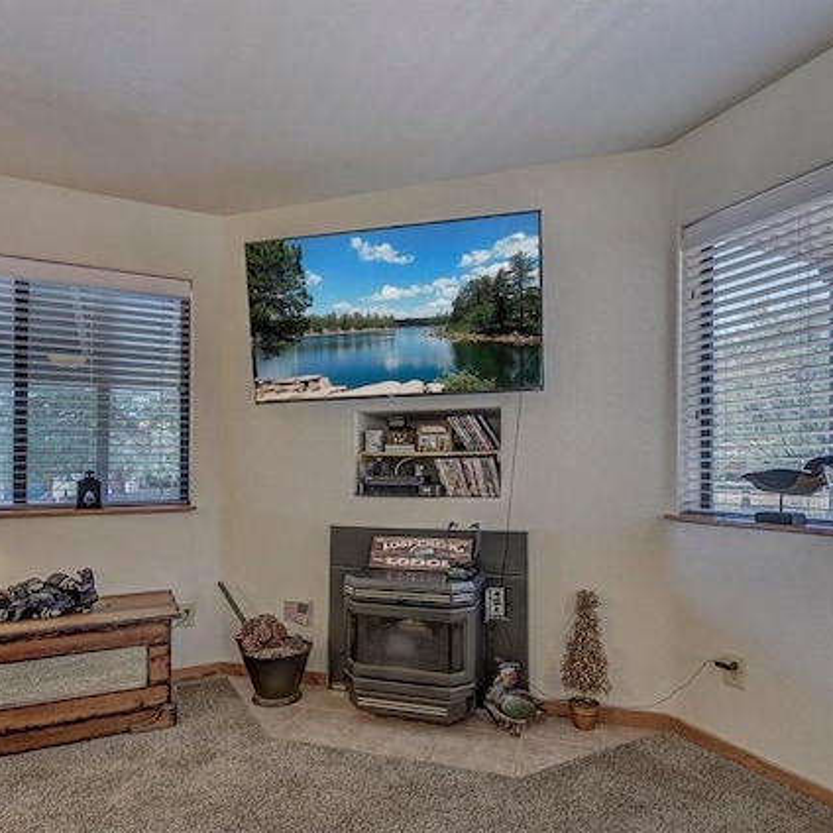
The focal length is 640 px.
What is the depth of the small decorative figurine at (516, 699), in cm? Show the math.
Endpoints: (497, 662), (530, 723)
Actual size: about 29.0 cm
Apparent size = sqrt((530 - 497)^2 + (723 - 662)^2) = 69 px
Depth = focal length * actual size / apparent size = 640 * 29.0 / 69 = 269.0 cm
